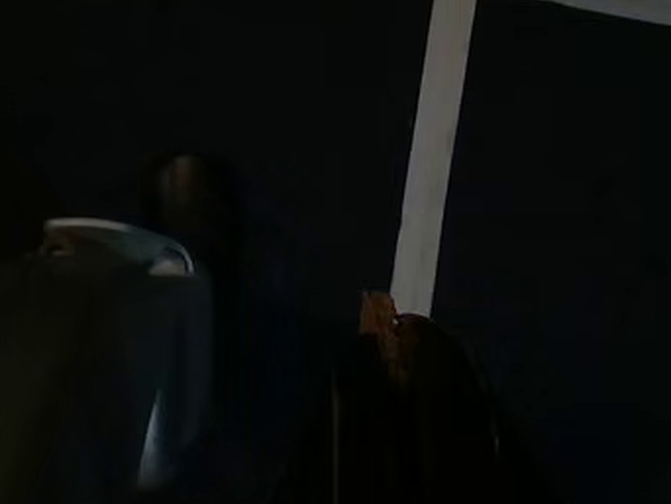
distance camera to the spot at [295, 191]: 63.4 cm
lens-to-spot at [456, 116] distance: 63.7 cm
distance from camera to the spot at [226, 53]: 61.8 cm
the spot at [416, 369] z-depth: 8.8 cm
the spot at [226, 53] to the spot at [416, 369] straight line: 56.4 cm
